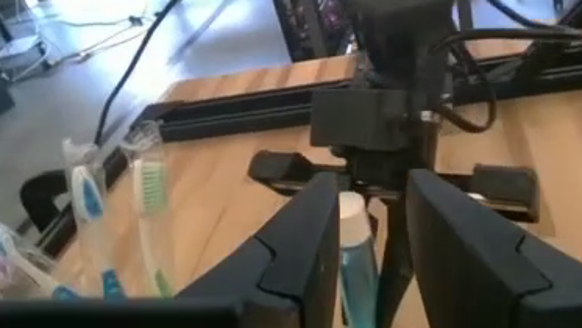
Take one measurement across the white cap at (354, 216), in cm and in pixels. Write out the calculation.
Real size ≈ 2.9 cm
Edge pixels: (353, 192), (356, 243)
Size in the image = sqrt((356 - 353)^2 + (243 - 192)^2) = 51 px
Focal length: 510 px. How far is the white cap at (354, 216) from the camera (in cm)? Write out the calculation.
Depth = focal length * real size / size in the image = 510 * 2.9 / 51 = 29.0 cm
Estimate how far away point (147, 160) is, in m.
0.266
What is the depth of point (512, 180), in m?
0.268
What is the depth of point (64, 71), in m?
3.683
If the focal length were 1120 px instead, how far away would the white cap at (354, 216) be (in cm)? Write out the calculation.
Depth = focal length * real size / size in the image = 1120 * 2.9 / 51 = 63.7 cm
